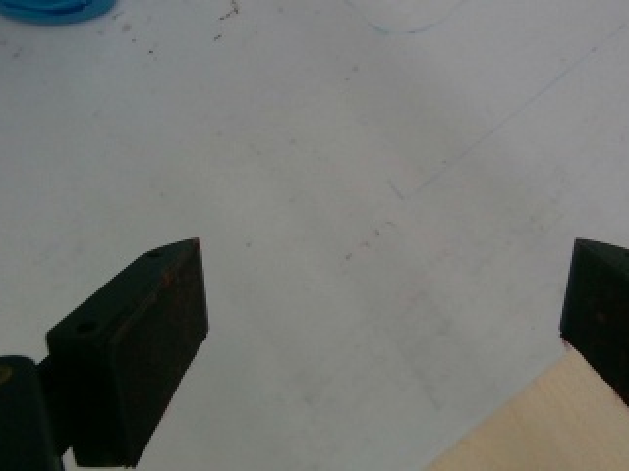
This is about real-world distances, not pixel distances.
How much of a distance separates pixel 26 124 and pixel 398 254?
0.859ft

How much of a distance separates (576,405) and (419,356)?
98 mm

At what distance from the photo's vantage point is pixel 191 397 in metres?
0.269

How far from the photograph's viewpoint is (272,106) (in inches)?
11.09

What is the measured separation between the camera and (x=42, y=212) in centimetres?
29.1

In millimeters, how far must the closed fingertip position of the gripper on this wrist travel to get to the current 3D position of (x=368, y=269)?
155

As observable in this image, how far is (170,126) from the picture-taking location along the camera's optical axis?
288mm

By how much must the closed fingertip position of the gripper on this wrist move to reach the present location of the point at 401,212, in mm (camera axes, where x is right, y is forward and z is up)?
(39, 155, 21)

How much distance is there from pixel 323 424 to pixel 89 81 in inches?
10.70

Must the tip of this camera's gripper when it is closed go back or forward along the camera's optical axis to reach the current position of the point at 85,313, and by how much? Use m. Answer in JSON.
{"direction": "back", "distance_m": 0.042}

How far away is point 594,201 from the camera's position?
0.834 feet

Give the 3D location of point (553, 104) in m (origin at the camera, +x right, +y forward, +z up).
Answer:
(0.153, 0.263, 0.084)

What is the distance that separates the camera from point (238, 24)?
0.290 m

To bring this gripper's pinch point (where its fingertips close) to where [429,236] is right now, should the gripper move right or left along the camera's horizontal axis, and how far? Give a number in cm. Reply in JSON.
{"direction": "right", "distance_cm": 5.6}

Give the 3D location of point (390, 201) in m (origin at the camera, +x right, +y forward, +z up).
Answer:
(0.048, 0.268, 0.022)

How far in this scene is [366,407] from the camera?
257 mm

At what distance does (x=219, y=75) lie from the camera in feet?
0.944

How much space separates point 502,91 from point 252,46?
6.56 inches

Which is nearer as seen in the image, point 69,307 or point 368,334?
point 368,334

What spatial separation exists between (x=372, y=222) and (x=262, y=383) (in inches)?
4.75

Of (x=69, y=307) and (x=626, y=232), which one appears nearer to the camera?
(x=626, y=232)

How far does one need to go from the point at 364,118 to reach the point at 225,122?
0.091 meters

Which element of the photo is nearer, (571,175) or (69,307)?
(571,175)

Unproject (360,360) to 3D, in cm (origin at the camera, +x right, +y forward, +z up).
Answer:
(2.9, 26.0, -7.6)

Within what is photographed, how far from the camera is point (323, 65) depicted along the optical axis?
0.922ft
